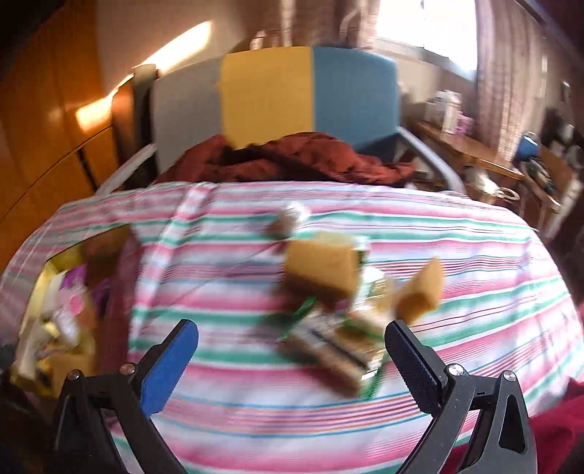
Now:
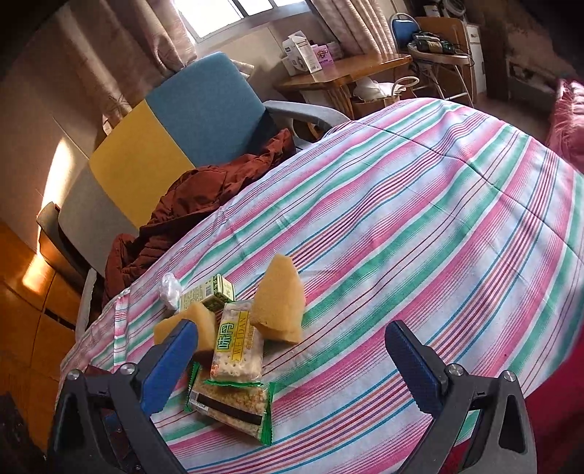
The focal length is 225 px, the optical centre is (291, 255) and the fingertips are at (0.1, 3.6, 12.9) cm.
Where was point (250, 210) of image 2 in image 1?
[388, 207]
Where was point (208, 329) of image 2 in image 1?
[350, 275]
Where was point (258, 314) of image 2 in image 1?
[425, 291]
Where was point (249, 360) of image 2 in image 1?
[385, 319]
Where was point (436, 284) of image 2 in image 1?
[495, 336]
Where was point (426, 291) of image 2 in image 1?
[489, 337]
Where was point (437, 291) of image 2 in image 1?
[494, 340]
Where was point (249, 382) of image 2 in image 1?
[379, 336]
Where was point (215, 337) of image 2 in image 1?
[354, 285]
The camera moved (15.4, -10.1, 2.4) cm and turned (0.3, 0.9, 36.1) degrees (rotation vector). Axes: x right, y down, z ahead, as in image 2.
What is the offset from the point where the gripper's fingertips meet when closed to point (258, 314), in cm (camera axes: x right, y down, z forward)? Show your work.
Same point in image 1: (425, 291)
Lens distortion: too large to triangulate
Depth ≈ 17.6 cm
Right of the camera ≈ -2.6 cm
Down from the camera ≈ 4.8 cm
Offset = (right, down, depth) - fingertips = (-2.6, 4.8, 17.6) - (0.1, 3.6, 12.9) = (-2.7, 1.2, 4.7) cm
Would the fingertips close on that exact spot? no
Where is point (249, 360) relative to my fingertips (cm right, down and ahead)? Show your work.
Same point in image 1: (385, 319)
Lens distortion: too large to triangulate
Depth ≈ 18.6 cm
Right of the camera ≈ -3.8 cm
Down from the camera ≈ 9.6 cm
Offset = (right, down, depth) - fingertips = (-3.8, 9.6, 18.6) - (0.1, 3.6, 12.9) = (-3.9, 6.0, 5.7) cm
Would the fingertips close on that exact spot? no
